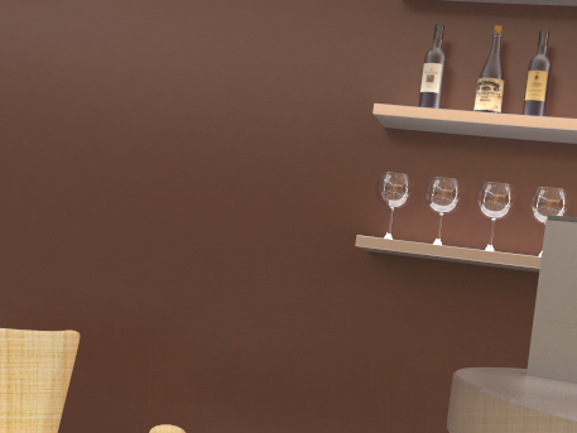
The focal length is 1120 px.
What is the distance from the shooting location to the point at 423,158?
12.4ft

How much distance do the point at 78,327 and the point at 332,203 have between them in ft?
3.24

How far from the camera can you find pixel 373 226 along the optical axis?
3.79 metres

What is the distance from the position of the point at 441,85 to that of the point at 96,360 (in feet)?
4.92

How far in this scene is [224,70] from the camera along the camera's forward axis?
154 inches

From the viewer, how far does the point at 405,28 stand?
3832 mm

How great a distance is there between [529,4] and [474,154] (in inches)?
20.5

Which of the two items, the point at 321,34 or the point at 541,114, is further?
the point at 321,34

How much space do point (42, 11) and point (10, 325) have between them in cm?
112

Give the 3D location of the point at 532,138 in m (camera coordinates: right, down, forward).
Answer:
(0.78, -0.25, 3.65)

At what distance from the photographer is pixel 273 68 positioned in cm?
390

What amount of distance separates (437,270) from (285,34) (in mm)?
966

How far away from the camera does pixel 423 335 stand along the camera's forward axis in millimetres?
3721

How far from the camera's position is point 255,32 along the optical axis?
392cm

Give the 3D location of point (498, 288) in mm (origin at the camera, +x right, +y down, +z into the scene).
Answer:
(674, 233, 3673)

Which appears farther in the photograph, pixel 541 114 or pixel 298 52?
pixel 298 52

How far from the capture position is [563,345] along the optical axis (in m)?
2.35

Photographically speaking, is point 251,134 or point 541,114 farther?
point 251,134

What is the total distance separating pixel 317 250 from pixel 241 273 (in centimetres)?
27

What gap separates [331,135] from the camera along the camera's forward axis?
3848 mm

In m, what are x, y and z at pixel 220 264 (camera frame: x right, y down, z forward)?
(-0.24, 0.17, 3.87)
